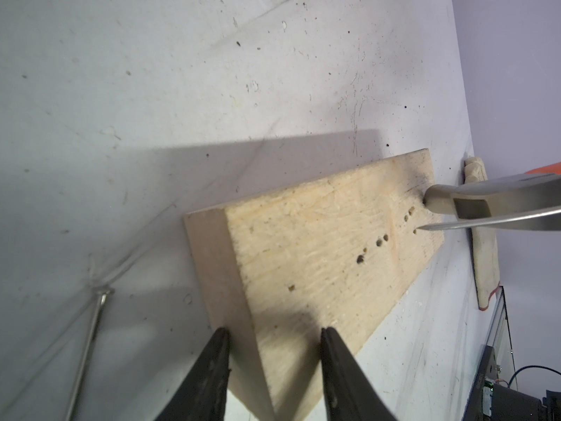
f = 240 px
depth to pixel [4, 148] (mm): 70
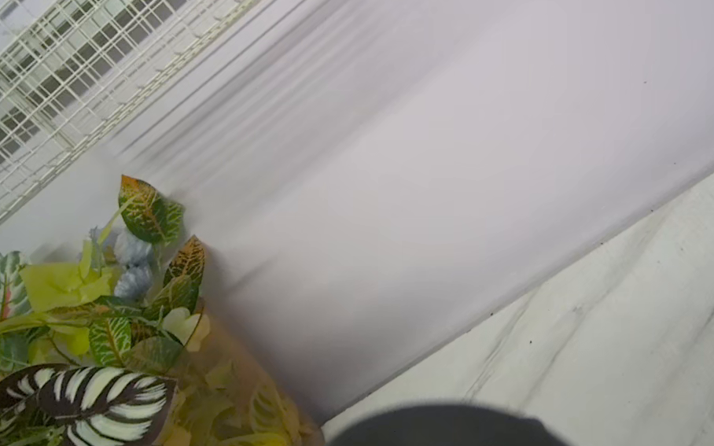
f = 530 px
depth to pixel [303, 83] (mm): 443
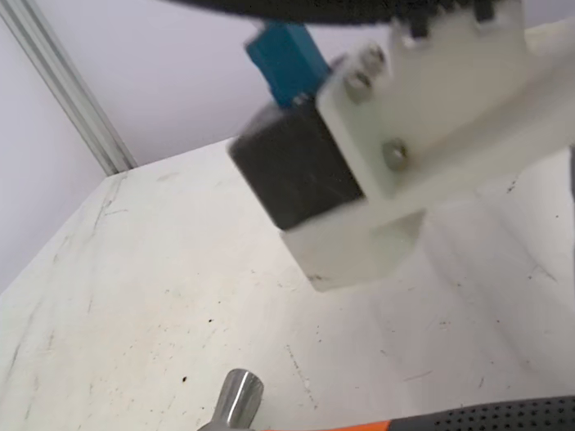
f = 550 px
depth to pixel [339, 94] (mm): 123
